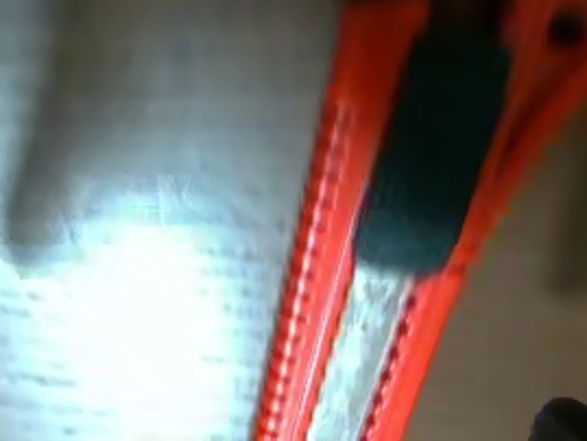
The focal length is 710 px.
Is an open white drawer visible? No
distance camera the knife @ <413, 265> 10.4 cm
